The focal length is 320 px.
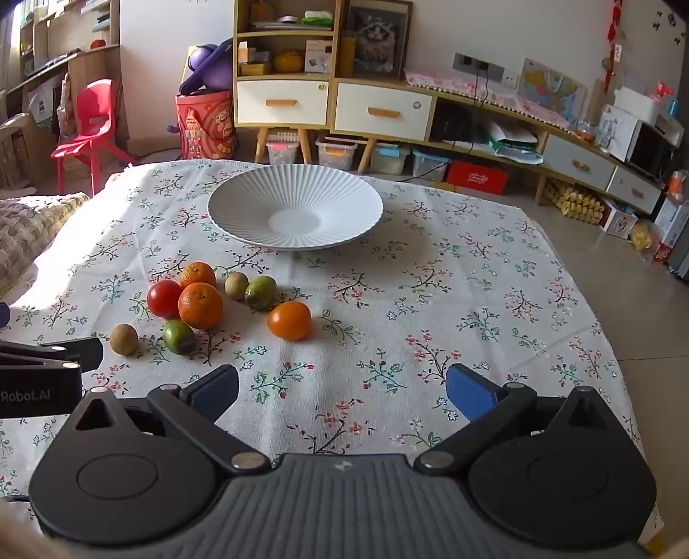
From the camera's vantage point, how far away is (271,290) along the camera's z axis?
11.34 inches

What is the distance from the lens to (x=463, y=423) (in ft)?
0.739

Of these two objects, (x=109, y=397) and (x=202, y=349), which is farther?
(x=202, y=349)

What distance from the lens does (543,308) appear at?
334 mm

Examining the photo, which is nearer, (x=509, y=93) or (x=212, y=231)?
(x=212, y=231)

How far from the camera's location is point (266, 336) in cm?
27.2

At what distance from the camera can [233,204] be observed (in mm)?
373

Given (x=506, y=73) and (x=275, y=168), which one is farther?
(x=506, y=73)

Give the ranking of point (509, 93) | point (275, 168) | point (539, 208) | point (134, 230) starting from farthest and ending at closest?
point (539, 208) → point (509, 93) → point (275, 168) → point (134, 230)

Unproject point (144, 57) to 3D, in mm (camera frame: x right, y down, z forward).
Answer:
(-998, -1186, 1051)

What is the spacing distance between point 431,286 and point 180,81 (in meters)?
1.592

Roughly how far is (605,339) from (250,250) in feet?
1.486

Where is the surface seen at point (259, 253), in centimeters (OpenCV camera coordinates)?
(-9.1, -4.3, 34.6)

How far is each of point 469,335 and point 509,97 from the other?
129.0cm

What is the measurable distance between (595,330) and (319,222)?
384 millimetres

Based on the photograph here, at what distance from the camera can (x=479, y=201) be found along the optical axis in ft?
1.728

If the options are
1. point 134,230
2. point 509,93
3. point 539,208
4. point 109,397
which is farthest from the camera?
point 539,208

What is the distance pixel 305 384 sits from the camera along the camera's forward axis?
0.239 meters

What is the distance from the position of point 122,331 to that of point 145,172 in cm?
36.9

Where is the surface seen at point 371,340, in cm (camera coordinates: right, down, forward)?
(2.7, 4.3, 28.1)

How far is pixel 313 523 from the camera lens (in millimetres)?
40

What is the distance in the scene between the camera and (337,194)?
1.371ft

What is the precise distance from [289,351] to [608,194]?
1.768m
